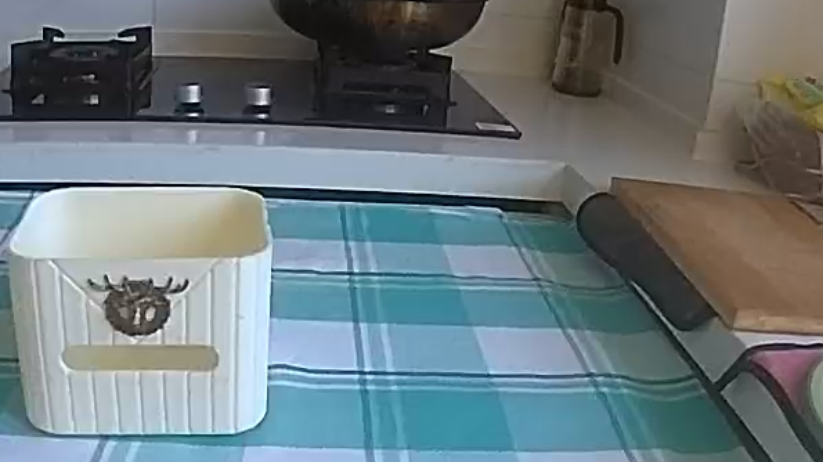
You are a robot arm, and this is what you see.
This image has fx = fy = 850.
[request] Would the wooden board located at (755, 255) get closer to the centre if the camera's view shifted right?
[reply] Yes
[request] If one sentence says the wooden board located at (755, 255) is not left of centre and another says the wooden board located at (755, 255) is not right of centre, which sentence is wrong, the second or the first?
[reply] The second
